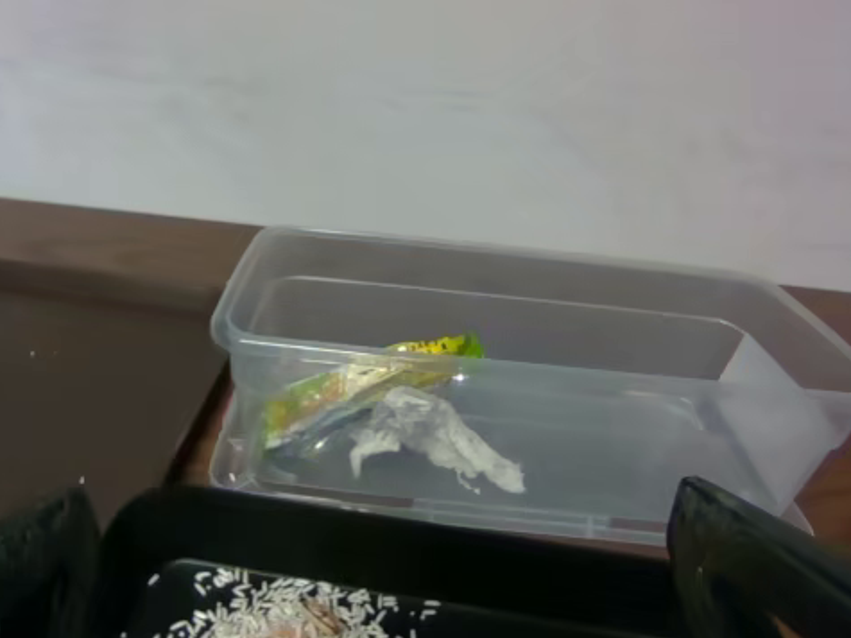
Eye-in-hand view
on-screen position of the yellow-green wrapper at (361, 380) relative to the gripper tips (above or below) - above
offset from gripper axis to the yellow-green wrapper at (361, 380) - 0.6 centimetres left, 7.2 centimetres down
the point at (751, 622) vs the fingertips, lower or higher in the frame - lower
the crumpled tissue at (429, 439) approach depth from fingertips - 17.2 centimetres
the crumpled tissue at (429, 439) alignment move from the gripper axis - 2.8 centimetres right, 10.7 centimetres down
